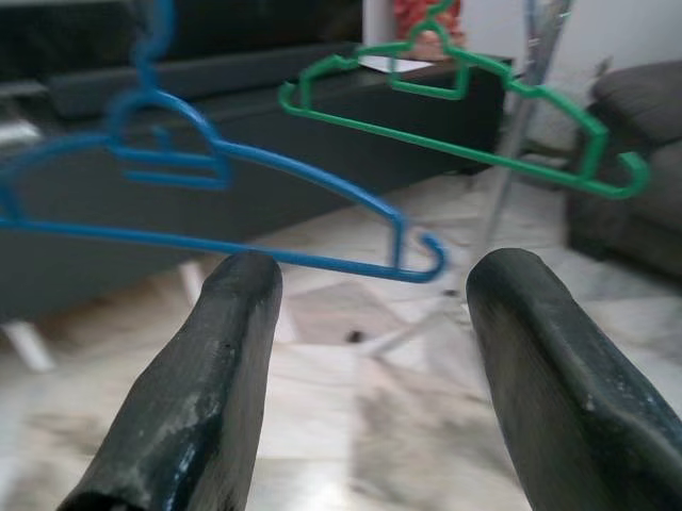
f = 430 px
1. what depth is pixel (445, 320) at
Tell me briefly.
I'd say 109.4 cm.
2. Tell me: pixel (547, 64) or pixel (378, 492), which is nearer the camera? Tell me briefly.
Pixel (547, 64) is the nearer one.
3. What's the depth of pixel (81, 280) in this frame? Tell me briefly.
83.8 cm.
4. What's the z-distance of pixel (310, 414) from the camera? Tell me briefly.
I'd estimate 87.3 cm.
5. Could you work out the distance between pixel (310, 414) and pixel (445, 320)? Tell me briefly.
Roughly 42.7 cm in a straight line.
6. Is pixel (399, 483) less than 130 cm from the camera?
Yes
7. what depth is pixel (43, 29) at
Tell me briefly.
Pixel (43, 29) sits about 84.6 cm away.
